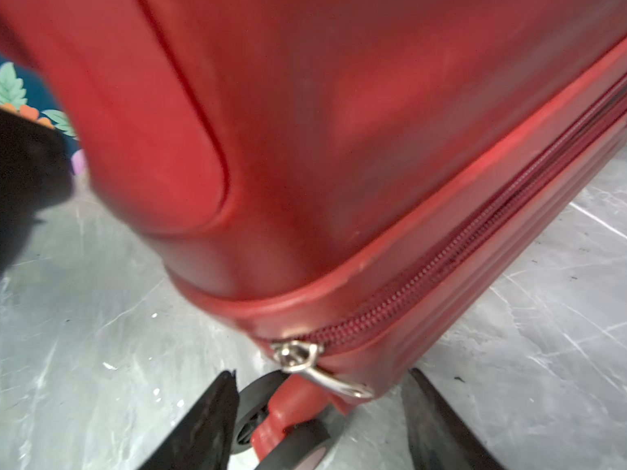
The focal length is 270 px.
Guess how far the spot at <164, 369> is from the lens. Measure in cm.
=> around 23.5 centimetres
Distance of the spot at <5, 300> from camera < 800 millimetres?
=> yes
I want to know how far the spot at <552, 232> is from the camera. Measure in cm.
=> around 22.1 centimetres
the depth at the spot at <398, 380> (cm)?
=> around 13.8 centimetres
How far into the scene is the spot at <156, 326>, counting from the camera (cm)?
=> around 26.2 centimetres
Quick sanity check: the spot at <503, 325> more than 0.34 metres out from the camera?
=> no
